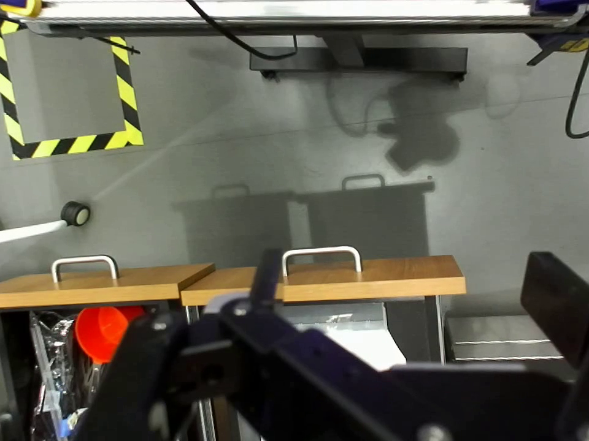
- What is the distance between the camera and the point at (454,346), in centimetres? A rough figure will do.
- 106 cm
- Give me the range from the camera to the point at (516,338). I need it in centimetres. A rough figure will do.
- 106 cm
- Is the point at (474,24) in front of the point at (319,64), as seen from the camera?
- yep
